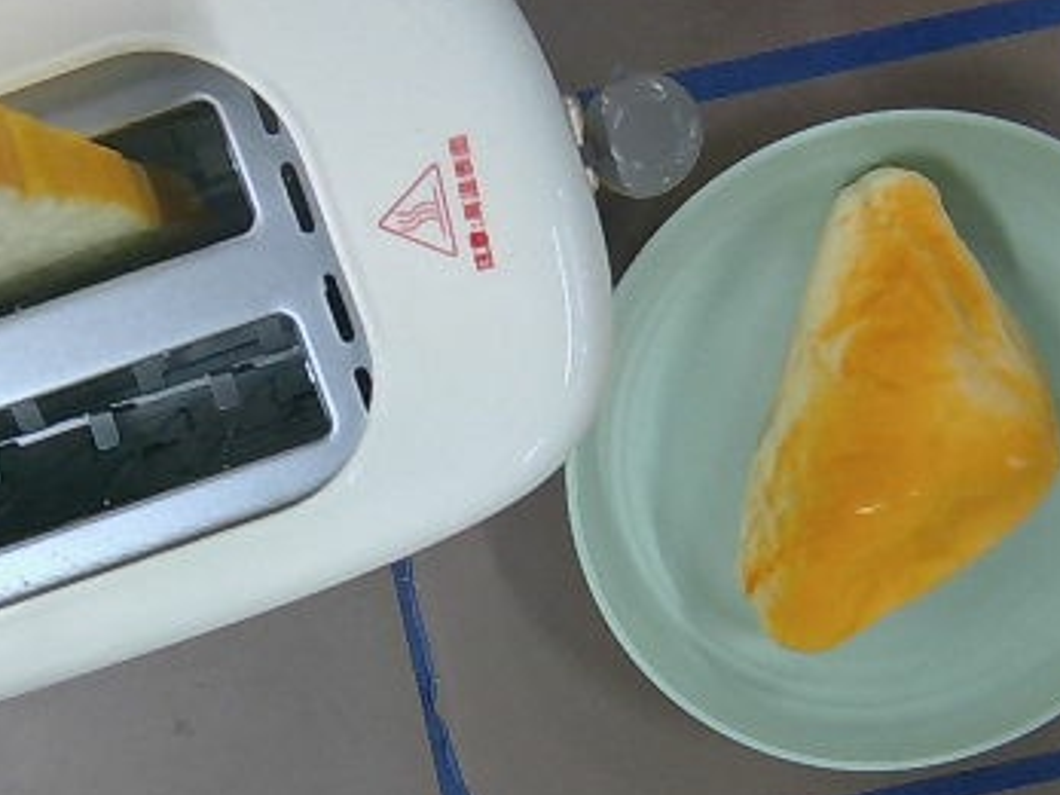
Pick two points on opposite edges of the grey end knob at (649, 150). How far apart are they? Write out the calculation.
Physical size: about 2.4 cm
Opposite edges: (625, 77), (663, 193)
Size in pixels = sqrt((663 - 625)^2 + (193 - 77)^2) = 122 px
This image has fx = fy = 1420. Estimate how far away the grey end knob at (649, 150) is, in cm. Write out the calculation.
Distance from the camera = focal length * physical size / size in pixels = 1420 * 2.4 / 122 = 27.9 cm
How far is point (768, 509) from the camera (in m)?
0.413
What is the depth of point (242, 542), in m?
0.278
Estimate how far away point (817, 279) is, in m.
0.406
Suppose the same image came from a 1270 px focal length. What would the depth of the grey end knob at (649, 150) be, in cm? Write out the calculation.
Distance from the camera = focal length * physical size / size in pixels = 1270 * 2.4 / 122 = 25.0 cm
